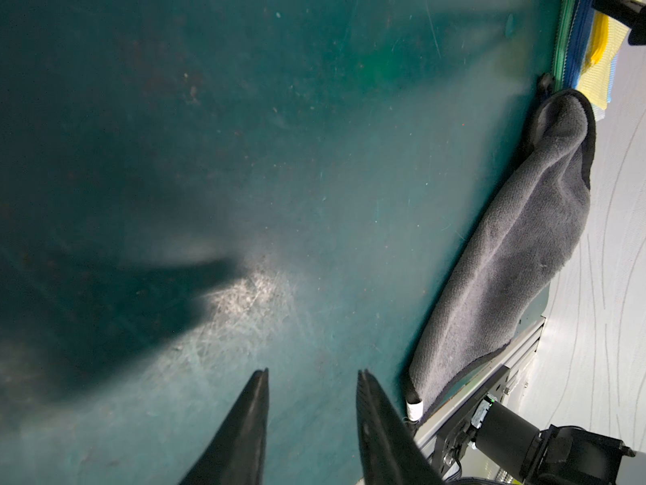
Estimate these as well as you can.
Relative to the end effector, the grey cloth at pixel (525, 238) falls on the right.
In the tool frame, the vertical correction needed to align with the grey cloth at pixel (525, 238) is 33 mm down.
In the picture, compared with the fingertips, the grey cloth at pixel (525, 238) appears higher.
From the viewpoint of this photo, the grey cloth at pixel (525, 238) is 266 mm away.
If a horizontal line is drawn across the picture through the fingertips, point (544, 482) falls below it.
